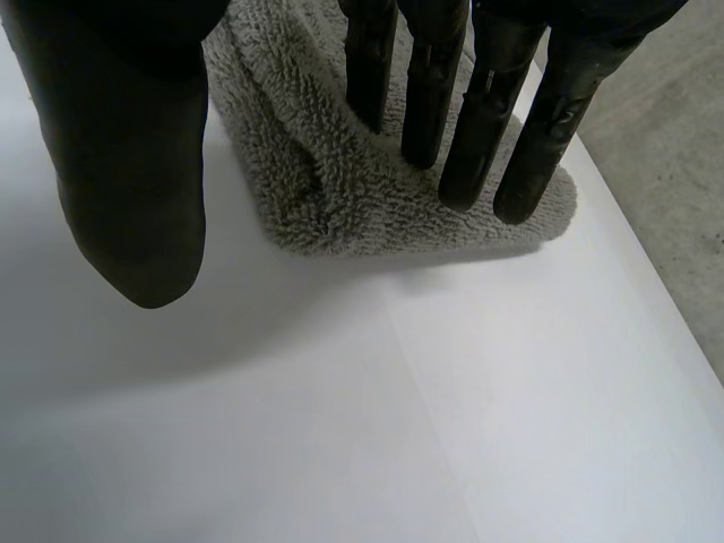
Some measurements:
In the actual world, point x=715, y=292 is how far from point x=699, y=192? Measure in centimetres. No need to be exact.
around 12cm
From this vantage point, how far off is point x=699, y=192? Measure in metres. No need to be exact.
around 0.54m
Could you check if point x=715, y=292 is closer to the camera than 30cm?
no
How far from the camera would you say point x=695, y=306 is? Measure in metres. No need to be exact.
around 0.55m
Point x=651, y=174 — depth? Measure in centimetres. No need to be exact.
around 57cm
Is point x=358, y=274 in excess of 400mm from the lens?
no
